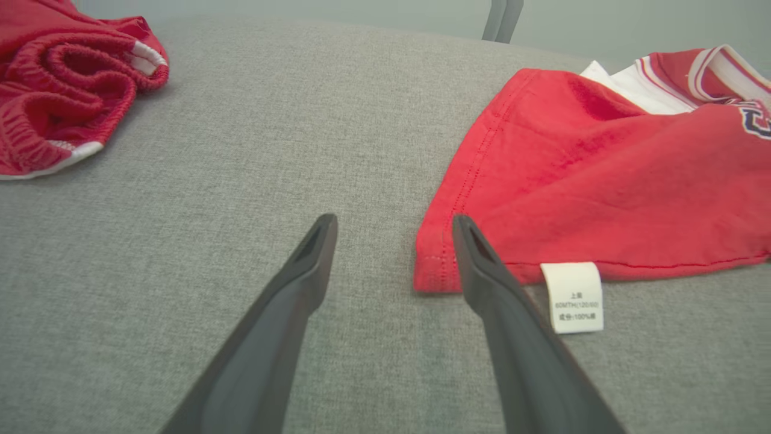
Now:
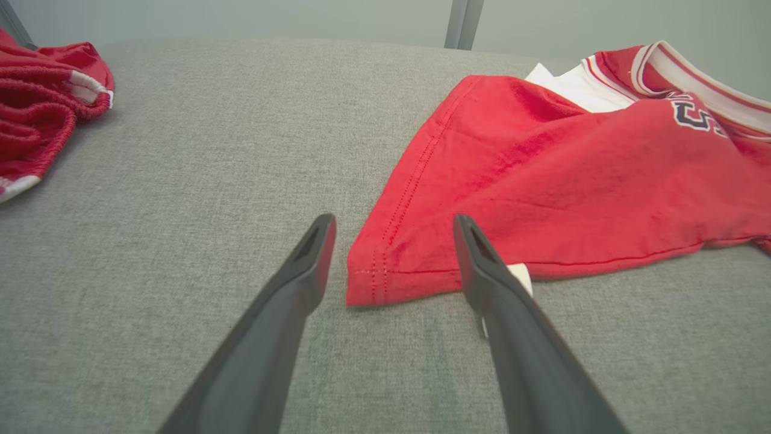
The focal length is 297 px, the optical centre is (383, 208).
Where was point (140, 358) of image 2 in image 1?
[208, 327]
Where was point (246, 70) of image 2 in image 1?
[297, 52]
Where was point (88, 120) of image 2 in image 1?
[145, 92]
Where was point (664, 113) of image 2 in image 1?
[732, 118]
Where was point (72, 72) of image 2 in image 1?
[135, 42]
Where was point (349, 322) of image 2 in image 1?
[413, 307]
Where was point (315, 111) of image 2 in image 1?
[369, 96]
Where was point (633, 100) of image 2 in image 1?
[690, 105]
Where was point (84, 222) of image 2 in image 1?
[148, 191]
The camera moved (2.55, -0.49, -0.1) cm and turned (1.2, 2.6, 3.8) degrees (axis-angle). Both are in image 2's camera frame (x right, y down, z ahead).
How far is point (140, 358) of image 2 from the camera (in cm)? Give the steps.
Match in image 1: (208, 327)
Lens distortion: too large to triangulate
Depth: about 11.7 cm
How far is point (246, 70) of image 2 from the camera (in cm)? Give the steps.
Match in image 1: (297, 52)
Lens distortion: small
With the camera's turn undone = (297, 52) rotated by (-1.2, -2.6, -3.8) degrees = (273, 64)
Parallax in x = 273 - 246 = 27 px
Pixels from centre = 273 - 383 = -110 px
Depth = (focal length * move right - pixels from centre * move ahead) / parallax = (297 * 2.55 - (-110) * (-0.1)) / 27 = (757.35 - 11) / 27 = 746.35 / 27 = 27.6 cm
